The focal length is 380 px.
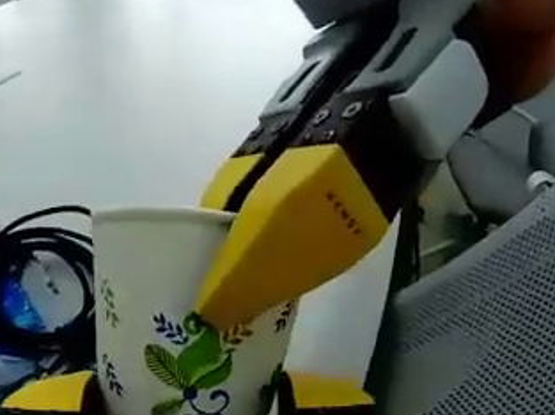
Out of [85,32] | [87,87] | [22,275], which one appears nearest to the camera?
[22,275]

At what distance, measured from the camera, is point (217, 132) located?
39.8 centimetres

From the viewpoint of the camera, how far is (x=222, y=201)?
0.336 ft

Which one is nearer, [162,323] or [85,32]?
[162,323]

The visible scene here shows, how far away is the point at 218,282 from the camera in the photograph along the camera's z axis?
0.079 meters

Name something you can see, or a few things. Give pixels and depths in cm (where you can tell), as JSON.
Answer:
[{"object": "white paper cup", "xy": [187, 339], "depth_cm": 8.4}, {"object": "grey mesh chair", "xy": [523, 383]}]

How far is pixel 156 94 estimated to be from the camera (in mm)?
444

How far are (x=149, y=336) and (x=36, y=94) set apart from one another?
46.8cm

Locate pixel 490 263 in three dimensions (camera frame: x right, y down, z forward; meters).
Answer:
(0.141, 0.034, 0.213)

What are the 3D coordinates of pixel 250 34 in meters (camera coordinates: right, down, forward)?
(-0.039, -0.344, 0.691)

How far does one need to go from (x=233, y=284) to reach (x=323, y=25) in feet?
0.399

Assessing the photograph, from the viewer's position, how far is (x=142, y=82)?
465 mm

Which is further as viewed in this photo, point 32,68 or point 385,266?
point 32,68

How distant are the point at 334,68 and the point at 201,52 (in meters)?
0.516

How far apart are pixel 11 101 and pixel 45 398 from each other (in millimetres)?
463

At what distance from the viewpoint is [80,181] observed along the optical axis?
0.996 ft

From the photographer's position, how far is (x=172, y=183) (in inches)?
12.76

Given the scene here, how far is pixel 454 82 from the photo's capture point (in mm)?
82
